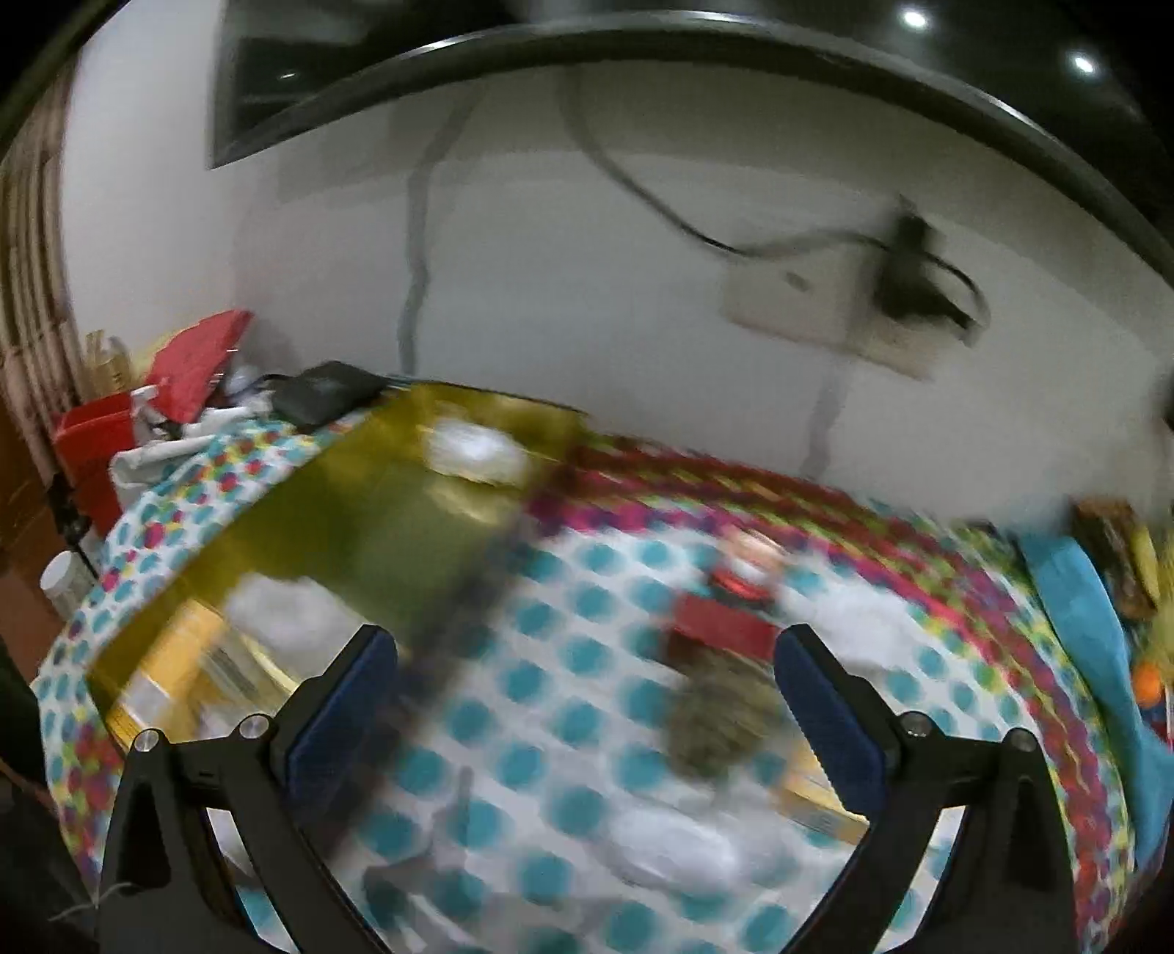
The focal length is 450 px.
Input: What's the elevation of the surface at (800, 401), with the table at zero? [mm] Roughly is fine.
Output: 65 mm
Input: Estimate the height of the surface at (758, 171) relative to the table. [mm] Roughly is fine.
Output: 236 mm
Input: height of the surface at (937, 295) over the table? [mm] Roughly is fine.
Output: 185 mm
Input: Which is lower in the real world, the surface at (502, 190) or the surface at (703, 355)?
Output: The surface at (703, 355)
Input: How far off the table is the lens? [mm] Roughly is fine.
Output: 203 mm
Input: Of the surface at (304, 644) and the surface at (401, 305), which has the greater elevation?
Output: The surface at (401, 305)
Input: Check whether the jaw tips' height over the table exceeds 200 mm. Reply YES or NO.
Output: NO
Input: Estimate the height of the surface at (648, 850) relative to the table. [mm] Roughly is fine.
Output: 30 mm
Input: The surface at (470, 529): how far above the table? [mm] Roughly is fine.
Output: 0 mm
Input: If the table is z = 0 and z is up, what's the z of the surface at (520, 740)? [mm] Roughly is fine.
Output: 0 mm
